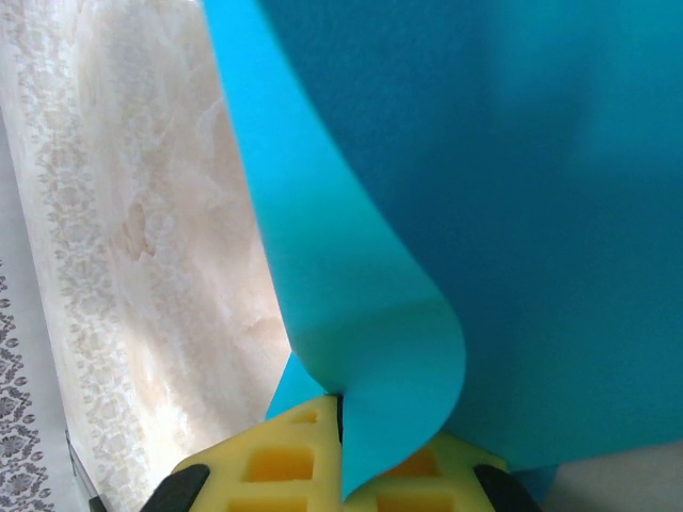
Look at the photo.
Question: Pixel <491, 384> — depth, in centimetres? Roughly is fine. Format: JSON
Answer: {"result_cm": 7}

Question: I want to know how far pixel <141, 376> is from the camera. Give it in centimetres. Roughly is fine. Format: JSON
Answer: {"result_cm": 24}

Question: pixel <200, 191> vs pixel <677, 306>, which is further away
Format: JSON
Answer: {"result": "pixel <200, 191>"}

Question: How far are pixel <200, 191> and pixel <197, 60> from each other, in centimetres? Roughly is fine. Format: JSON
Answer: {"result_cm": 4}

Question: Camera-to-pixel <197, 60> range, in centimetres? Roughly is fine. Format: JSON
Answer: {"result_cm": 13}

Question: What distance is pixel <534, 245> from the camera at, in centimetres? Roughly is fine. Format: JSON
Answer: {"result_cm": 6}

